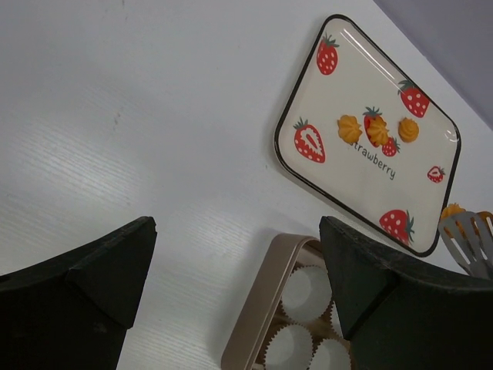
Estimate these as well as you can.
[request] In a left-to-right mirrored copy of this picture, which half holds the small round orange-yellow cookie near 350,131: right or left? Answer in JSON.
[reply] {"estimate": "left"}
[request] The small round orange-yellow cookie near 350,131 would end up on which side, left or right, if the picture were turned through 180°? Answer in JSON.
[reply] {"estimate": "left"}
